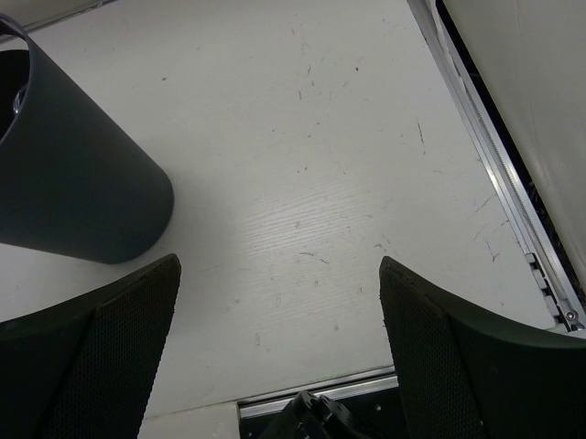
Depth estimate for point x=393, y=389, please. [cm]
36.9
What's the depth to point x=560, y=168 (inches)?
15.8
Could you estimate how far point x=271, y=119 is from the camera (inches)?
19.8
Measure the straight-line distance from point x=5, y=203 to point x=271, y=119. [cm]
32.8
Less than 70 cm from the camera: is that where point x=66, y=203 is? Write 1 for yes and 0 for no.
1
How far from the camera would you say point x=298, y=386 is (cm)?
39.2
